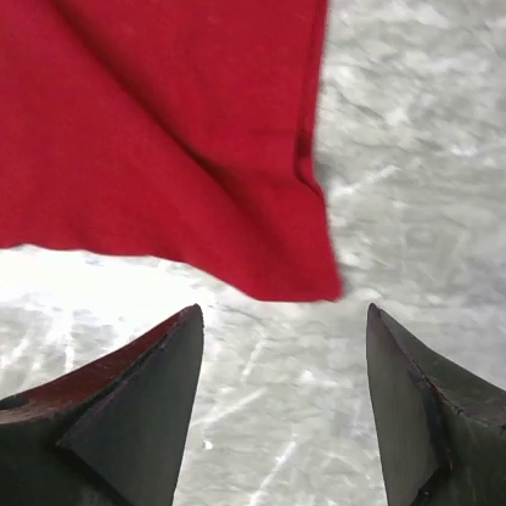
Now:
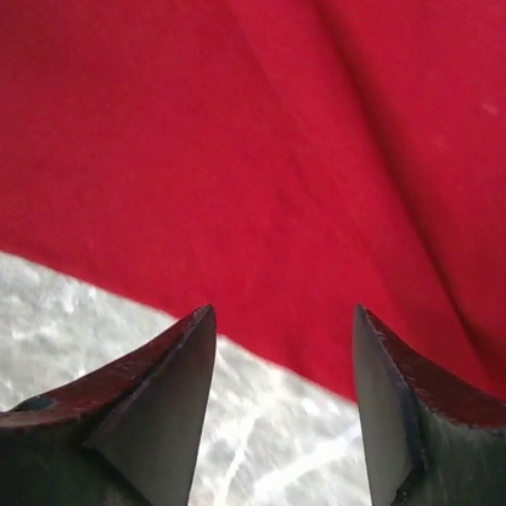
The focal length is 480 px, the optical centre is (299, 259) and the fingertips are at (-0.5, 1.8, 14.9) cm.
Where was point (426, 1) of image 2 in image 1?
out of view
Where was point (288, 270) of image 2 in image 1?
[55, 167]
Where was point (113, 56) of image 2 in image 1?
out of view
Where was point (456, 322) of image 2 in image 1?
[196, 165]
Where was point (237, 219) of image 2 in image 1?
[0, 140]
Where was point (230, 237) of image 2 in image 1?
out of view
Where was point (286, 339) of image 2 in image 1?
[71, 226]
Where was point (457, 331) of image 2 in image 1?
[201, 173]
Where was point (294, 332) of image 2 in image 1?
[76, 216]
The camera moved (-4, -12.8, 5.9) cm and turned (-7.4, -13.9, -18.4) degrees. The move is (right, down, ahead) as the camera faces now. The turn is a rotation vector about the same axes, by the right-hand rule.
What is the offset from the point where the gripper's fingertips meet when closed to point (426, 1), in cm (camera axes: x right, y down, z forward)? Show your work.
Match in image 1: out of view, so can't triangulate
Estimated depth ≈ 18.8 cm
Right of the camera = (x - centre x) · depth / focal length = (426 - 299) · 18.8 / 480 = 5.0 cm
Down from the camera = (y - centre y) · depth / focal length = (1 - 259) · 18.8 / 480 = -10.1 cm
From the fingertips = (right, down, depth) - fingertips = (5.0, -10.1, 18.8) - (-0.5, 1.8, 14.9) = (5.5, -11.9, 3.9) cm
Between the fingers? no
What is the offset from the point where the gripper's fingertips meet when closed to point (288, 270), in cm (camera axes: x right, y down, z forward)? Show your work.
Match in image 1: (55, 167)
Lens distortion: small
With the camera's turn undone = (55, 167) rotated by (7.4, 13.9, 18.4) degrees = (227, 59)
Disparity in y = 59 - 270 = -211 px
Pixels from centre = 59 - 259 = -200 px
Depth = (focal length · move down - pixels from centre · move ahead) / disparity = (480 · (-12.8) - (-200) · 5.9) / (-211) = (-6144 - (-1180)) / (-211) = -4964 / (-211) = 23.5 cm
Right of the camera = (x - centre x) · depth / focal length = (288 - 299) · 23.5 / 480 = -0.5 cm
Down from the camera = (y - centre y) · depth / focal length = (270 - 259) · 23.5 / 480 = 0.5 cm
From the fingertips = (right, down, depth) - fingertips = (-0.5, 0.5, 23.5) - (-0.5, 1.8, 14.9) = (0.0, -1.3, 8.6) cm
Between the fingers? no
